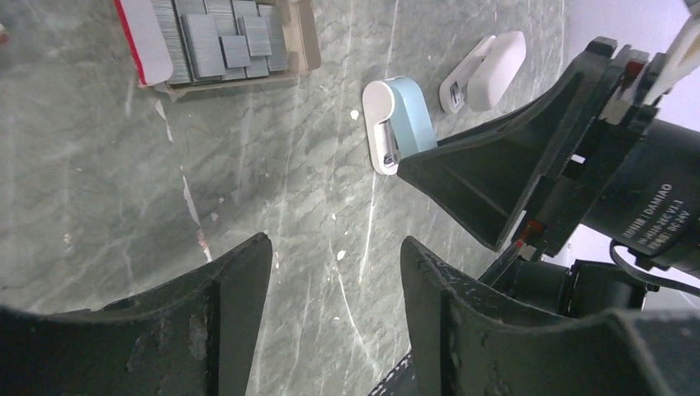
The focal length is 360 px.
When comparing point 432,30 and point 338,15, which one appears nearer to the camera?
point 338,15

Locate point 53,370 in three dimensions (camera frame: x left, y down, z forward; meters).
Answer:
(0.037, 0.021, 0.044)

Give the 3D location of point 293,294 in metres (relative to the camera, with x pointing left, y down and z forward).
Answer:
(0.035, 0.058, 0.221)

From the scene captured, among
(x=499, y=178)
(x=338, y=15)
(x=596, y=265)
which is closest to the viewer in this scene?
(x=499, y=178)

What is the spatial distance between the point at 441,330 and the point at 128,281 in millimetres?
137

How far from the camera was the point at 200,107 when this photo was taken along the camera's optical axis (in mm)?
165

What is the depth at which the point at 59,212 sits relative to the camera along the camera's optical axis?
0.133 m

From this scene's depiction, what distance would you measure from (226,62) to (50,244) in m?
0.101

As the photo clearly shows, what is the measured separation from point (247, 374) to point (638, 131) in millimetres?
163

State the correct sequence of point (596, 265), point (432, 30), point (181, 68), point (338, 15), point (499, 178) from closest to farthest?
point (181, 68), point (499, 178), point (338, 15), point (432, 30), point (596, 265)

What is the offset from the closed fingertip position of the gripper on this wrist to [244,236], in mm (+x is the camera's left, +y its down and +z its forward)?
(50, 2, 42)

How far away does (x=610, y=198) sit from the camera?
153 mm

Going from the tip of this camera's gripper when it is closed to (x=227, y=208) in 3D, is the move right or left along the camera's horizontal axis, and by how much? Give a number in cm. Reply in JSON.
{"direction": "left", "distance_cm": 5.6}

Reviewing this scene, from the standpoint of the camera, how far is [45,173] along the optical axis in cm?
12.9

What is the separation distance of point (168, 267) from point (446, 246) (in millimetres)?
258

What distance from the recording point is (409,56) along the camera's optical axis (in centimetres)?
26.9

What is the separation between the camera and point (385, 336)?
30.0cm

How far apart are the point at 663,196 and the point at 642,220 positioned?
12 mm

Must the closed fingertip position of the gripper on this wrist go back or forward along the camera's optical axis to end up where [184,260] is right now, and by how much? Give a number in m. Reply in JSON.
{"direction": "forward", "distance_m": 0.021}

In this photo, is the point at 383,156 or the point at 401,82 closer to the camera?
the point at 401,82

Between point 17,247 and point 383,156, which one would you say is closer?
point 17,247

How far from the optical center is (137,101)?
0.146 meters

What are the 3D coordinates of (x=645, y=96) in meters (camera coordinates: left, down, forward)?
(-0.108, -0.038, 0.129)

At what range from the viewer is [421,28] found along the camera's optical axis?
27.4 centimetres

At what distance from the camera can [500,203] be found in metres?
0.182

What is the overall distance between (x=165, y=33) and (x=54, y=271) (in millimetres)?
104

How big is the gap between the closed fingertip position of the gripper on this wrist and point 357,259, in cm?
11.3
